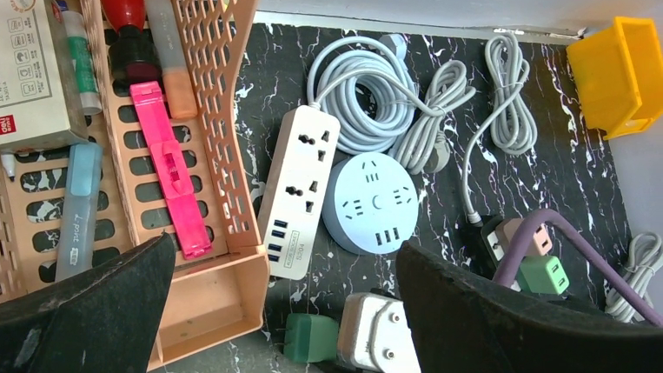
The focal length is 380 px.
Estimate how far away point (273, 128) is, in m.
0.388
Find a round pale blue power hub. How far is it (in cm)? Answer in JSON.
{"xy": [372, 206], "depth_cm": 38.9}
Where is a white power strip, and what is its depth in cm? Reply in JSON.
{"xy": [311, 128], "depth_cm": 35.1}
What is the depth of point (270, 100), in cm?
39.2
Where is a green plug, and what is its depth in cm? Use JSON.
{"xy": [311, 336], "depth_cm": 34.3}
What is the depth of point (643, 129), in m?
0.641
